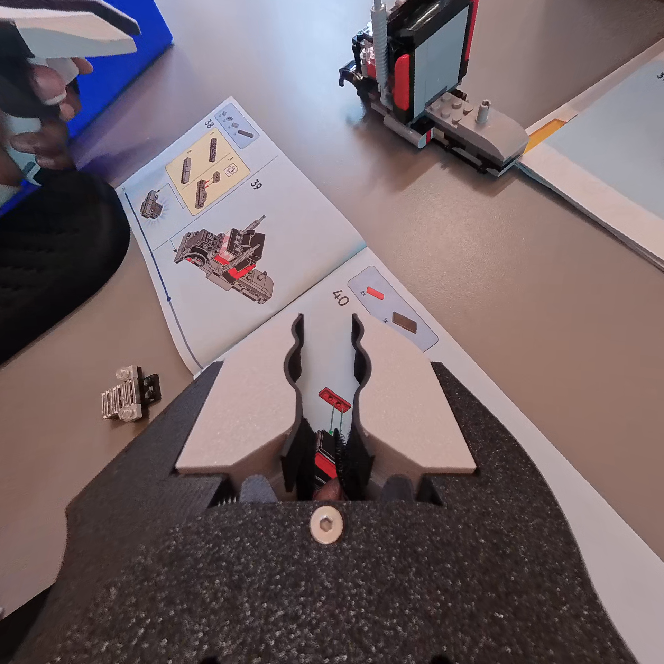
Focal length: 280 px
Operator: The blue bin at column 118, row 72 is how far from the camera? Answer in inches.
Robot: 11
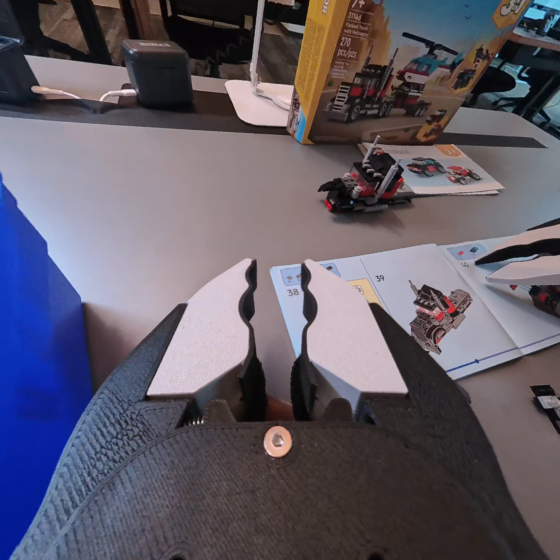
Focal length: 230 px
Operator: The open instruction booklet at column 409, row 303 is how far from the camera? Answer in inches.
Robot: 8
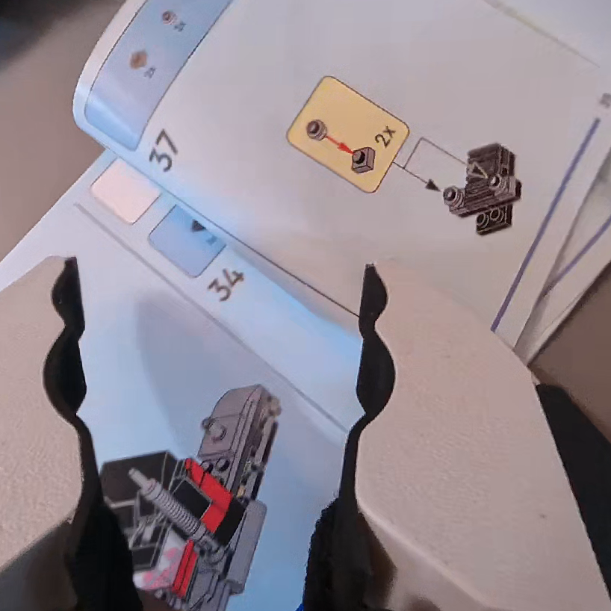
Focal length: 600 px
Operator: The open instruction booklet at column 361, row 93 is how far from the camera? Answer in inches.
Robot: 6
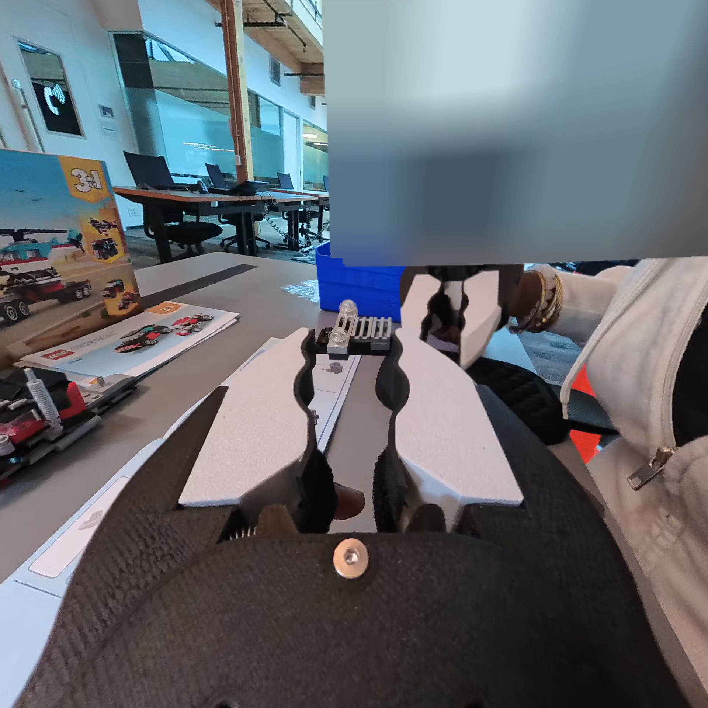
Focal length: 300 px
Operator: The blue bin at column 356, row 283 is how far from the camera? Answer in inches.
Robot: 18
